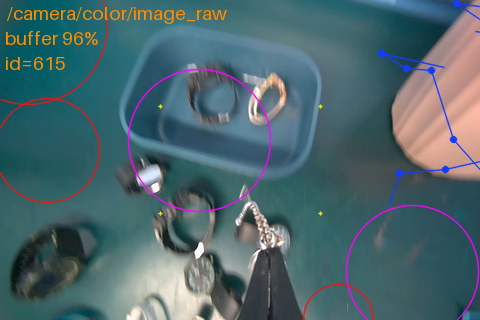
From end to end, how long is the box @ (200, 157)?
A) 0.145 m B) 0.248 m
B
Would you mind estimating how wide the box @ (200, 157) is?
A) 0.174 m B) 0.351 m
A
